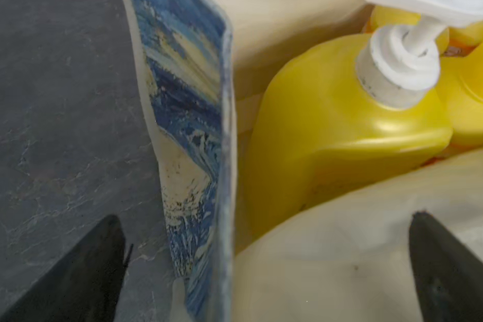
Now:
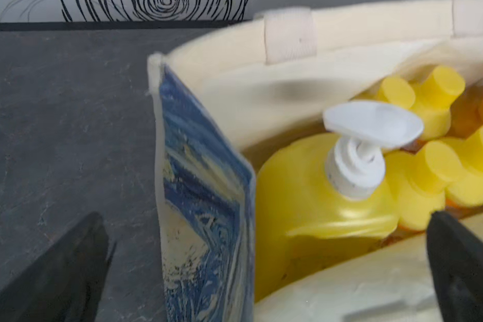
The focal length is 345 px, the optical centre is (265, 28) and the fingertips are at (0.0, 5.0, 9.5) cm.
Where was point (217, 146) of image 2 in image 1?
[192, 11]
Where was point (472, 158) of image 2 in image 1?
out of view
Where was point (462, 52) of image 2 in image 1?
out of view
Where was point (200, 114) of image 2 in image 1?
out of view
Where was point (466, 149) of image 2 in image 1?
out of view
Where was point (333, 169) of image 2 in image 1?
[368, 70]
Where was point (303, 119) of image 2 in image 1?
[318, 19]
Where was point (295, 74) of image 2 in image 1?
out of view
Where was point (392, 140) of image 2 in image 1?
[467, 11]
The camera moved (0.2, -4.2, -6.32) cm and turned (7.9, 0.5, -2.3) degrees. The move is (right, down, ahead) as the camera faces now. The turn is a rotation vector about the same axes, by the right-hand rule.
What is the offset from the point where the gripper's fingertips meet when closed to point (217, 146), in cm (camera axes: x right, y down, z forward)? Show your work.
In image 1: (192, 11)
Lens distortion: small, but non-square pixels can throw off triangulation
Depth ≈ 15.7 cm
Right of the camera ≈ -2.2 cm
Down from the camera ≈ 5.0 cm
Offset = (right, down, depth) − fingertips = (-2.2, 5.0, 15.7) − (0.0, 5.0, 9.5) = (-2.2, 0.0, 6.2) cm
Between the fingers? no
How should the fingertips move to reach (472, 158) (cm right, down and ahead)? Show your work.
In image 1: out of view, so can't triangulate
Depth ≈ 26.2 cm
Right of the camera ≈ 15.8 cm
Down from the camera ≈ 9.2 cm
Offset = (right, down, depth) − fingertips = (15.8, 9.2, 26.2) − (0.0, 5.0, 9.5) = (15.8, 4.2, 16.7) cm
Between the fingers? no
